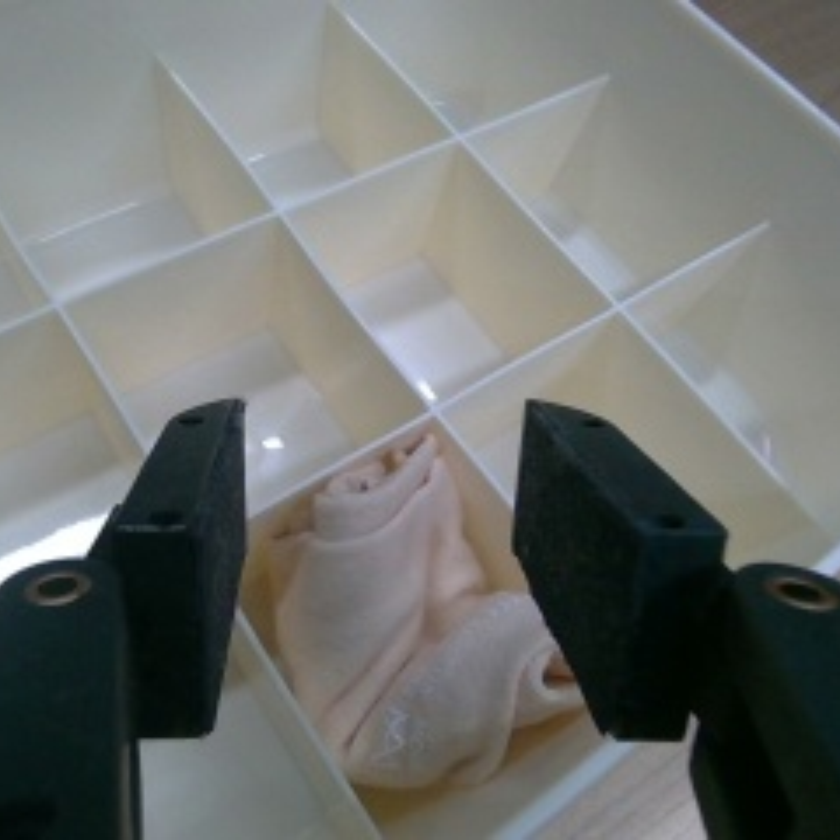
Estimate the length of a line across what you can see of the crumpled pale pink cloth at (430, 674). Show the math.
Physical size ≈ 5.7 cm
Edges: (320, 497), (492, 773)
Size in pixels = √((492 − 320)² + (773 − 497)²) = 325 px
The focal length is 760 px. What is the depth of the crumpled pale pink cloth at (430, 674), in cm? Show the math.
Depth = focal length × physical size / size in pixels = 760 × 5.7 / 325 = 13.3 cm
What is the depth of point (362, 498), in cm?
14.3
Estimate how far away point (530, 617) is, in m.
0.138
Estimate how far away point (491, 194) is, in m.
0.206
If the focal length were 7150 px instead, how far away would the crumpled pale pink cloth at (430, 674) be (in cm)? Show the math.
Depth = focal length × physical size / size in pixels = 7150 × 5.7 / 325 = 125.4 cm
